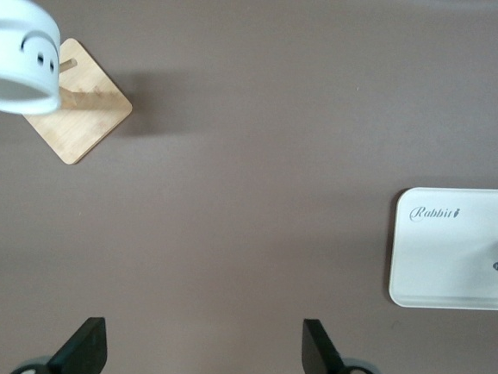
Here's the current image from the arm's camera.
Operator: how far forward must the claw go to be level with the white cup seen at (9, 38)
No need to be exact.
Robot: Approx. 0.15 metres
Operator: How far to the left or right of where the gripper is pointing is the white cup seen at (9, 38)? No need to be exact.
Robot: Left by 0.18 metres
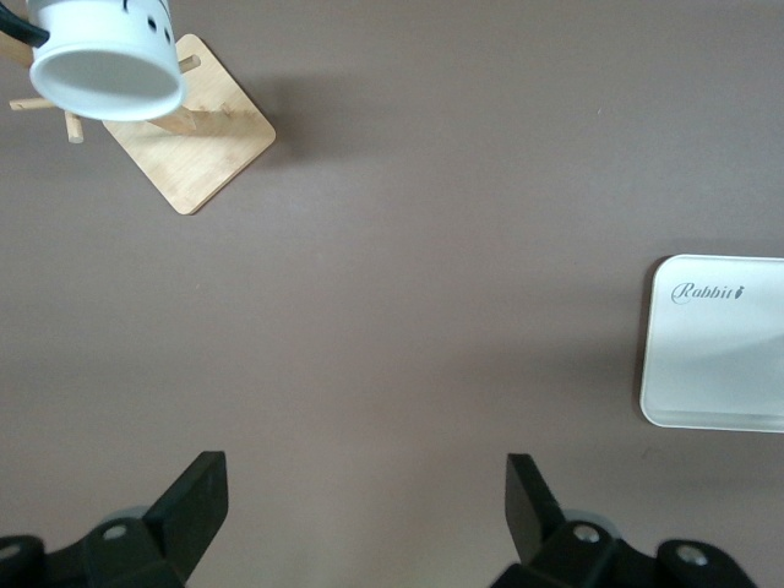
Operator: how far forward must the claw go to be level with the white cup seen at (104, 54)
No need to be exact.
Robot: Approx. 0.15 metres
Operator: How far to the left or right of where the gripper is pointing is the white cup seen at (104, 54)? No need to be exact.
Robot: Left by 0.17 metres
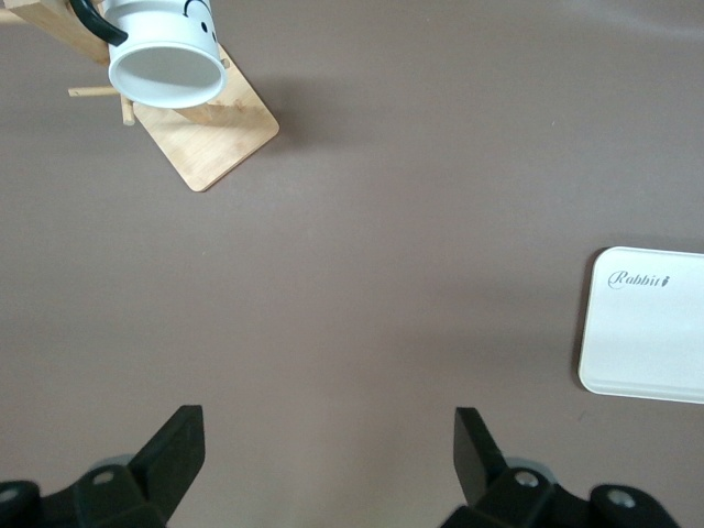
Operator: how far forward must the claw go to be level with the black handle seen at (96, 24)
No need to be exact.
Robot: Approx. 0.16 metres
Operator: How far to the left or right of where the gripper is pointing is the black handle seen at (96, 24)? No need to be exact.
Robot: Left by 0.17 metres
